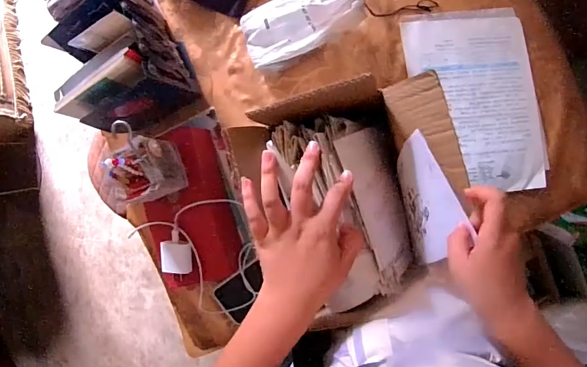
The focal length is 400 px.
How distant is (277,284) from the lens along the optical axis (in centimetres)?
35.7

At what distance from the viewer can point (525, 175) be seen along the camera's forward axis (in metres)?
0.574

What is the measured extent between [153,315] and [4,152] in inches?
40.12

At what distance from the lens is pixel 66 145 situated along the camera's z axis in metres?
1.576

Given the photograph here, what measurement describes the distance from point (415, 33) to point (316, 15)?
0.568 feet

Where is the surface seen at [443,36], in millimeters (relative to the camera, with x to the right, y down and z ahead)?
(246, -245, 601)

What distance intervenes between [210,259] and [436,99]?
46.0 centimetres

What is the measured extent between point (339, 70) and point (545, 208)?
0.429 metres

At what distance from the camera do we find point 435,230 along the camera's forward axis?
39.5cm

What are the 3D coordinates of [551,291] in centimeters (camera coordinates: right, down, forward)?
(82.0, 34.8, 105.8)

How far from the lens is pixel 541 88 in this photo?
570mm

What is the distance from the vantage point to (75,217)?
1.595 meters

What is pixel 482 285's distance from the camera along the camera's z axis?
31.2 centimetres

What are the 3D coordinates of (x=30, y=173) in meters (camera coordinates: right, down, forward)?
(-1.252, -0.046, 1.615)

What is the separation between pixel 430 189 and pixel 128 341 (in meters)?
1.687

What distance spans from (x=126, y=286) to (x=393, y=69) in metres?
1.458

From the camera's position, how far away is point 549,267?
1056mm

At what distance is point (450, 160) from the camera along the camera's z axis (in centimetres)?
37.9
